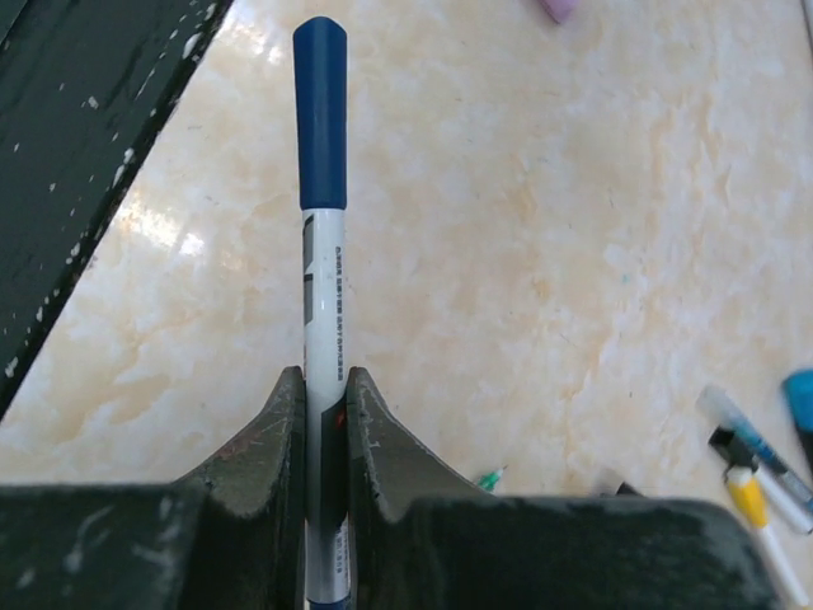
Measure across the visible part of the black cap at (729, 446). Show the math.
True span ≈ 3.2 cm
Endpoints: (714, 431), (751, 468)
Span in pixels = √((751 - 714)² + (468 - 431)²) = 52 px
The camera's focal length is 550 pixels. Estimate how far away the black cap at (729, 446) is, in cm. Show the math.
Depth = focal length × true span / span in pixels = 550 × 3.2 / 52 = 33.8 cm
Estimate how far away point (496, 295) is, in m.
0.293
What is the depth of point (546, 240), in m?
0.304
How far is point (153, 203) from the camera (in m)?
0.239
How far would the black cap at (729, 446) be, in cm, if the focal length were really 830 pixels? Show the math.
Depth = focal length × true span / span in pixels = 830 × 3.2 / 52 = 51.1 cm
